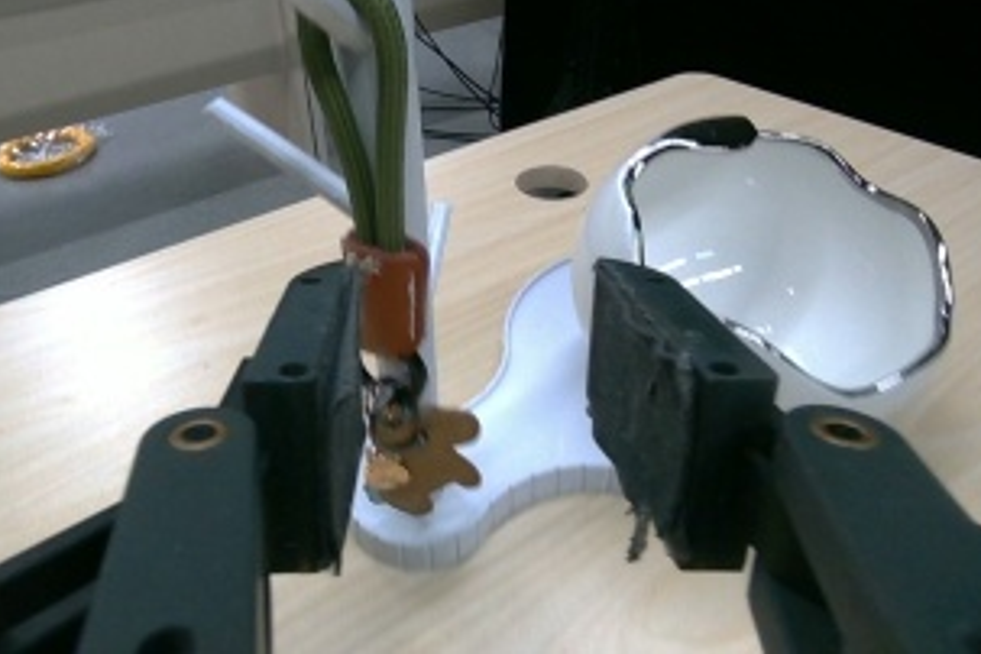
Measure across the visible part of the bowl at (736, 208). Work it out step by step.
True size ≈ 13.0 cm
Edge pixels: (597, 194), (950, 332)
Apparent size = √((950 - 597)² + (332 - 194)²) = 379 px
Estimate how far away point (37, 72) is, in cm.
137.7
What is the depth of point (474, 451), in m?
0.280
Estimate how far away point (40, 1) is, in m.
1.318
